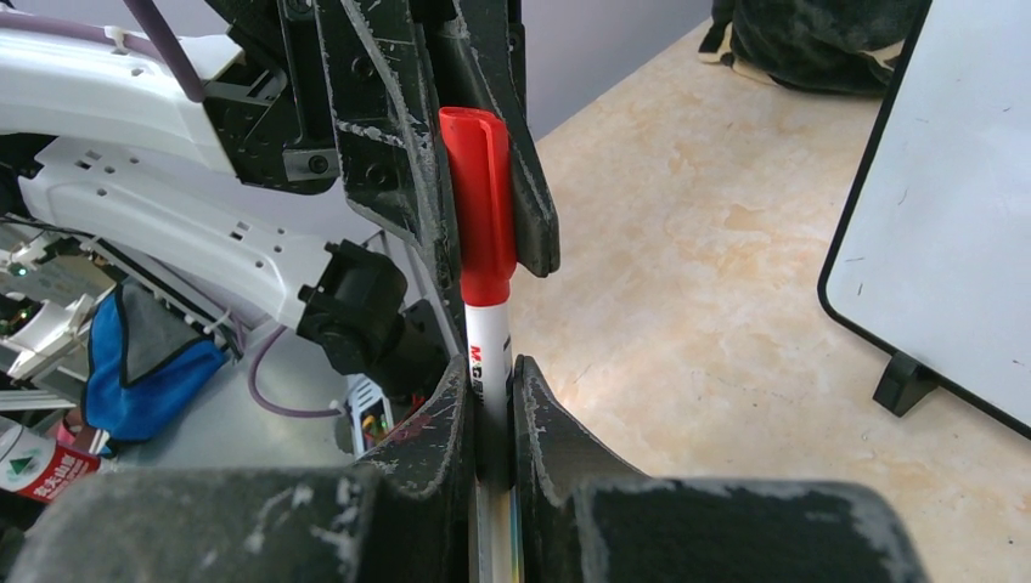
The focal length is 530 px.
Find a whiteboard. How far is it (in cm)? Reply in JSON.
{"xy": [925, 282], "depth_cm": 27.1}
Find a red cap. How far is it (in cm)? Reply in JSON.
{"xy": [474, 130], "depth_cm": 10.0}
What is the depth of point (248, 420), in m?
0.612
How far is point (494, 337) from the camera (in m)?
0.118
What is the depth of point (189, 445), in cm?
64.5
